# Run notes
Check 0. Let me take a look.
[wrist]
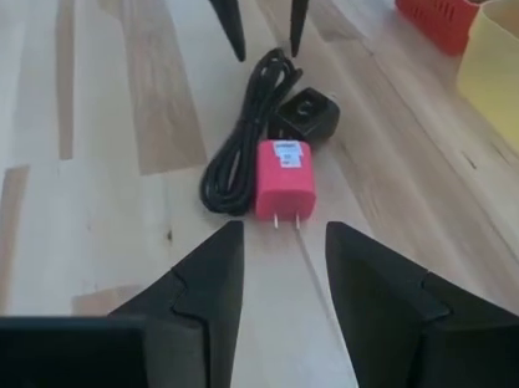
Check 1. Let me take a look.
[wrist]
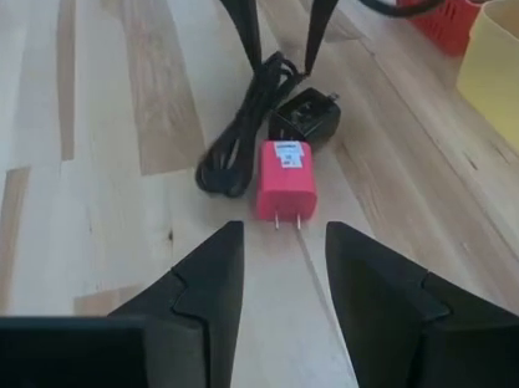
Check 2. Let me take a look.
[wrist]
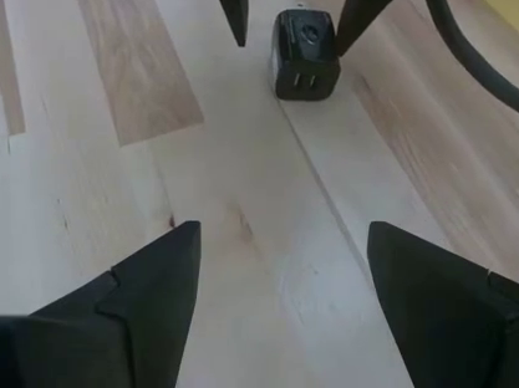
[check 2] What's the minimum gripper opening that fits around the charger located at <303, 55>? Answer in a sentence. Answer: My estimate is 3.0 centimetres.
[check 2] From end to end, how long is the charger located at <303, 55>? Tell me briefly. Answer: 4.9 centimetres, roughly.
